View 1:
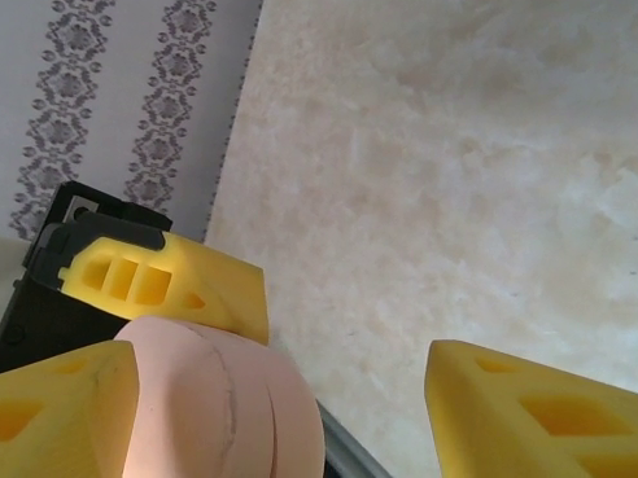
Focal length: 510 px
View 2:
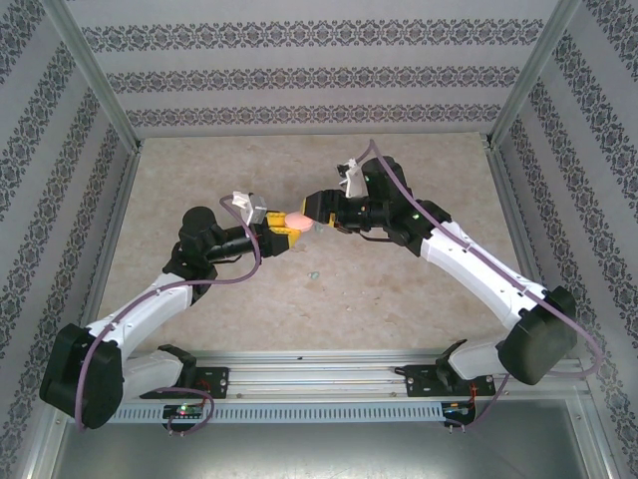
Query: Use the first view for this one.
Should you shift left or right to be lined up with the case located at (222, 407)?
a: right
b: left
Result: b
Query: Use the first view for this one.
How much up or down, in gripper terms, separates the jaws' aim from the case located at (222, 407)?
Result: Down by 0.9 cm
